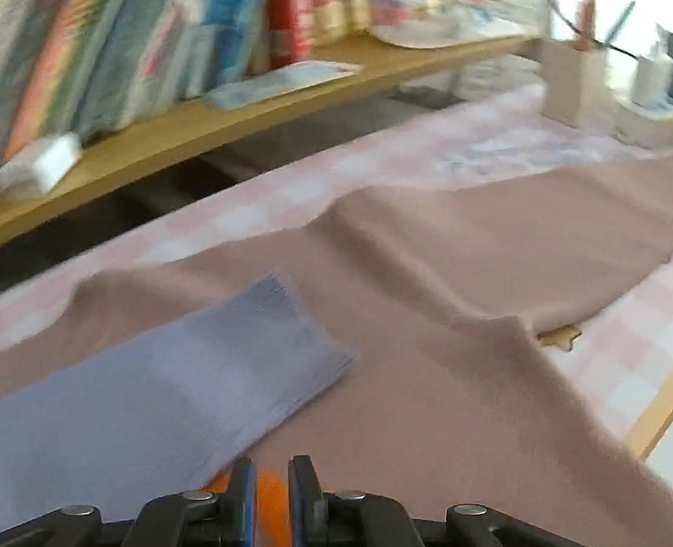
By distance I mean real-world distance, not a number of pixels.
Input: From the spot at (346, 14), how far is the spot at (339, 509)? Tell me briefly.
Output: About 22.4 in apart.
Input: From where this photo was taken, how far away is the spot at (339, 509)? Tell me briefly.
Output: Somewhere near 3.8 in.
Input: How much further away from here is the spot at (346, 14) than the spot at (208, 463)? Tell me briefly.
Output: By about 14.2 in.
